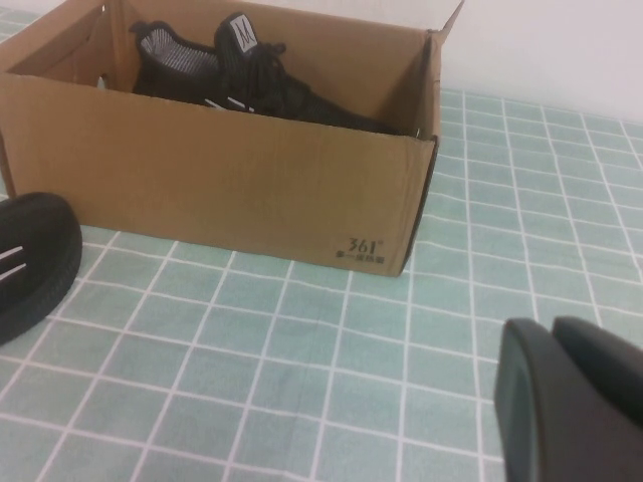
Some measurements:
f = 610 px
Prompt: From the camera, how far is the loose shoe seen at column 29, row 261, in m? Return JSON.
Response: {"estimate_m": 0.43}

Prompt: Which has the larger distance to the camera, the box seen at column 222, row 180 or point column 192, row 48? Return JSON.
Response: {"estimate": "point column 192, row 48"}

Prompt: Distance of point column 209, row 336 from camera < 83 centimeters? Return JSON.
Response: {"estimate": true}

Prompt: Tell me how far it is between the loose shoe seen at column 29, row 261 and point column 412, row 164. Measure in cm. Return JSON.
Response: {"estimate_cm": 27}

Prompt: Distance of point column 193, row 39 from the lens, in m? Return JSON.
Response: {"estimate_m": 0.61}

